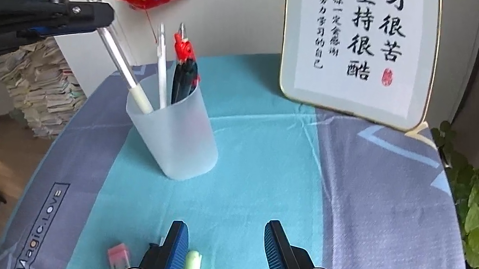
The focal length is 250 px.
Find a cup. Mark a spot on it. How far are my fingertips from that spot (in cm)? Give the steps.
Where the fingertips would meet: at (229, 231), depth ≈ 12.9 cm
Cup: at (176, 134), depth ≈ 21.8 cm
Forward = object depth - fingertip depth = 21.8 - 12.9 = 8.9 cm
Right of the fingertips ≈ -4.6 cm
Down from the fingertips ≈ -6.2 cm
Total distance = √(forward² + right² + down²) = √(8.9² + (-4.6)² + (-6.2)²) = 11.8 cm
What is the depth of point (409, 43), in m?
0.198
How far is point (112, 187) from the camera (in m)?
0.275
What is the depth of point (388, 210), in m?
0.194
